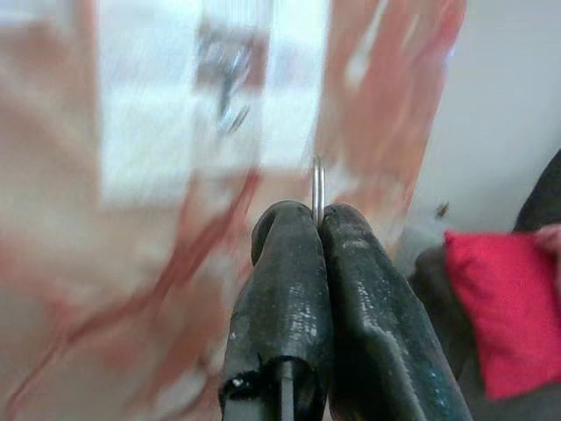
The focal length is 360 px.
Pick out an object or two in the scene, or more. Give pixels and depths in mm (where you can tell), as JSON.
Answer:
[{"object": "blurred hook", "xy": [230, 84], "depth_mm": 137}, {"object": "red cushion", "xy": [500, 299], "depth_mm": 667}, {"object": "thin metal key ring", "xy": [316, 185]}]

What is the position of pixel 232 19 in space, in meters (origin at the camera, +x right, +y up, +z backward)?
(-0.016, 0.068, -0.128)

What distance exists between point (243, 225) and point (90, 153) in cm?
7.7

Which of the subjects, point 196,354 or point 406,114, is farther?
point 406,114

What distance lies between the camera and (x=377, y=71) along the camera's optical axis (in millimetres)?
189

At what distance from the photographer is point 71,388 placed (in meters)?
0.147

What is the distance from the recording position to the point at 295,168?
17.9cm

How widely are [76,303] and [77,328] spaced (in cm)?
1.2

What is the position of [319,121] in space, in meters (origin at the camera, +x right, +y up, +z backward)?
(0.022, 0.041, -0.176)

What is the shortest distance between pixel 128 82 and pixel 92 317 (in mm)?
93

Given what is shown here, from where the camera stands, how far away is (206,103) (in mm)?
134

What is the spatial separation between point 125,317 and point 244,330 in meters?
0.114

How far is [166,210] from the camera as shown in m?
0.141

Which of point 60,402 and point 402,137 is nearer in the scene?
point 60,402

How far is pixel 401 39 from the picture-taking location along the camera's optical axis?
0.191 metres

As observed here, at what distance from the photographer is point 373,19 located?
0.173 meters

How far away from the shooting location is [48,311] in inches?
5.03
